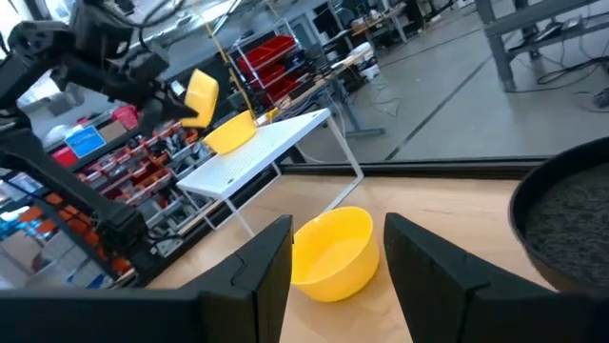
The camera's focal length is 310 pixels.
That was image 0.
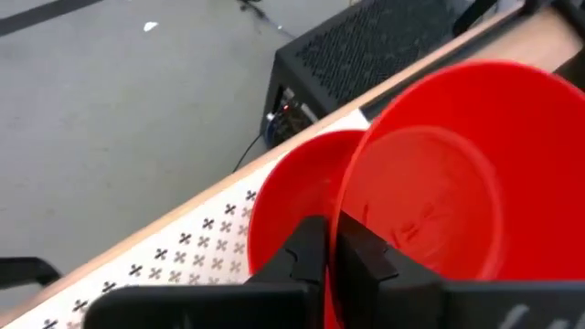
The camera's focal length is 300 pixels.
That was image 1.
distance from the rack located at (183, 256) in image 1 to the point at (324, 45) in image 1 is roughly 2ft
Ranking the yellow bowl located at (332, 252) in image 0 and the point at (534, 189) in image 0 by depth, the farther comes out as the yellow bowl located at (332, 252) in image 0.
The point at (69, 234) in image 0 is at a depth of 8ft.
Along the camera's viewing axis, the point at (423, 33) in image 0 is 17ft out.
